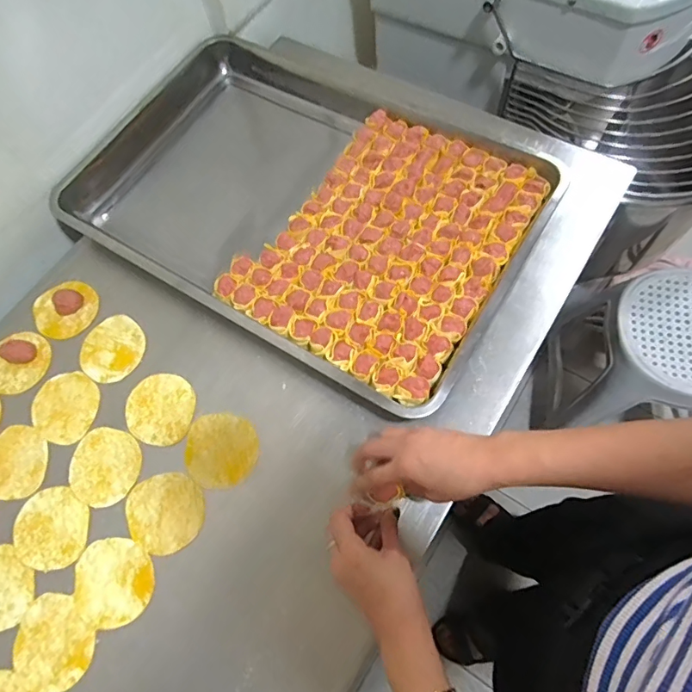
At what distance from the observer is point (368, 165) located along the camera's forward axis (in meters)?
0.647

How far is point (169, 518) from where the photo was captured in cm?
51.6

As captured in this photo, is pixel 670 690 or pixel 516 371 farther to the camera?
pixel 516 371

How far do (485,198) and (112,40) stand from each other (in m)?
0.529

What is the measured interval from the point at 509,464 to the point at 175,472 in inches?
13.89

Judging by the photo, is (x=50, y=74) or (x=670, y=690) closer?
(x=670, y=690)

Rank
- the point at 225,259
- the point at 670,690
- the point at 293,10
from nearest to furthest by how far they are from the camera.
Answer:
the point at 670,690 → the point at 225,259 → the point at 293,10

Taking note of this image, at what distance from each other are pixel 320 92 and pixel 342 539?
0.624 m

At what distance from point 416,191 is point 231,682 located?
0.579 metres

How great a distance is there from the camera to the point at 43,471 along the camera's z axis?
54.9 centimetres

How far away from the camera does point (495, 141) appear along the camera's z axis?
0.623 meters

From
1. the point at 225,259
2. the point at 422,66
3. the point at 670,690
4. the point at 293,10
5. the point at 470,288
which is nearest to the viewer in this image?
the point at 670,690

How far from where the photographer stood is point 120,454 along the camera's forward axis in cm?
54.8

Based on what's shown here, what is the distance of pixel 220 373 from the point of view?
0.580 metres

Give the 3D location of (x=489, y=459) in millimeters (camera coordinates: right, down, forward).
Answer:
(122, 96, 410)

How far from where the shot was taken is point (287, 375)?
22.55 inches

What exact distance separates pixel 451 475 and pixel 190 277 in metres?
0.419

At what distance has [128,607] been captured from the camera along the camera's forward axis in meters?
0.486

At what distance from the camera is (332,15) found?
93.2 cm

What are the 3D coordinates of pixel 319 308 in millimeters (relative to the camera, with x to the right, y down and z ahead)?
(-31, -44, 569)

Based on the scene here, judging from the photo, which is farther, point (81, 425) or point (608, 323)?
point (608, 323)

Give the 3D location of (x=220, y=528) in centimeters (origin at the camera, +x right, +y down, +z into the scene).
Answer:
(-13.0, 18.9, 50.0)

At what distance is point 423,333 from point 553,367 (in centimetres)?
89.3
